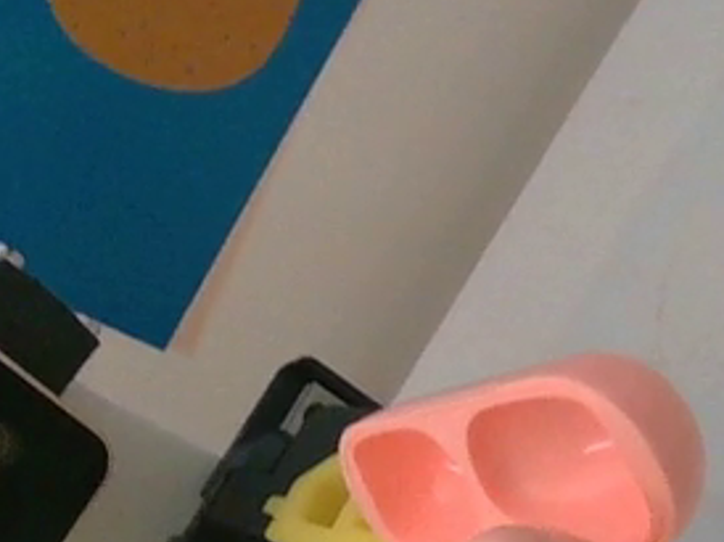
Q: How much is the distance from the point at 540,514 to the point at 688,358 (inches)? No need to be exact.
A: 14 inches
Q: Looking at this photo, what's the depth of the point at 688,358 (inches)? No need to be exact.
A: 17 inches
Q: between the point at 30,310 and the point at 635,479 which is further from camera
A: the point at 30,310
